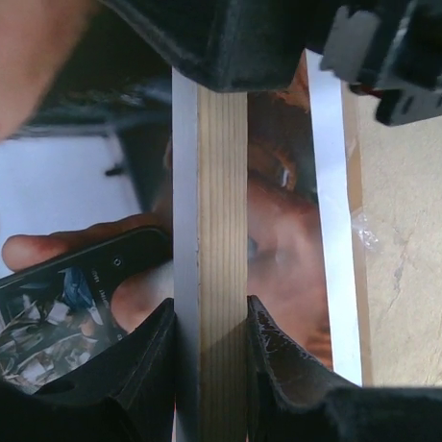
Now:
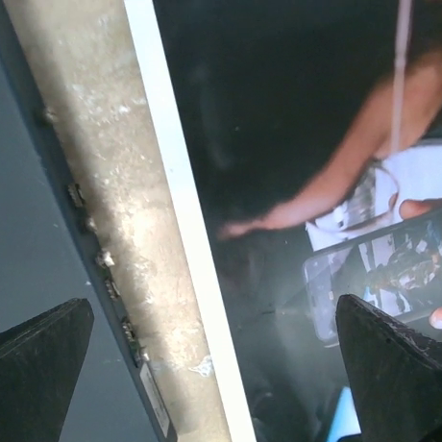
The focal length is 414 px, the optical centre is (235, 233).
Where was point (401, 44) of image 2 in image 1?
out of view
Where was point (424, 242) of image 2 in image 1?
[62, 305]
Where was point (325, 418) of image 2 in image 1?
out of view
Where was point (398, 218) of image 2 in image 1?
[2, 270]
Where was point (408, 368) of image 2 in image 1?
on the gripper
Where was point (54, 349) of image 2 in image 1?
on the gripper
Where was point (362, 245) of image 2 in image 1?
out of view
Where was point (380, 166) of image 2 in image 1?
out of view
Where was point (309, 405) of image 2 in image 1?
out of view
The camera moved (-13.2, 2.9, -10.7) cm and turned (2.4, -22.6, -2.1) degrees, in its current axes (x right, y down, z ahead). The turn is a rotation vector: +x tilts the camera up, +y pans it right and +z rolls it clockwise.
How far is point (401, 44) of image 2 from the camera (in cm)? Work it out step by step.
In image 1: out of view, so can't triangulate
Estimated depth ≈ 25.7 cm
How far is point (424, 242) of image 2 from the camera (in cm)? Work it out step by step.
In image 1: (62, 305)
Lens distortion: small
Without the rotation = (62, 305) rotated by (-2.4, 22.6, 2.1) degrees = (231, 314)
Shift in x = 231 − 424 = -193 px
Pixels from centre = 231 − 235 = -4 px
Depth = (focal length × move right − pixels from centre × move ahead) ÷ shift = (414 × (-13.2) − (-4) × (-10.7)) ÷ (-193) = (-5464.8 − 42.8) ÷ (-193) = -5507.6 ÷ (-193) = 28.5 cm
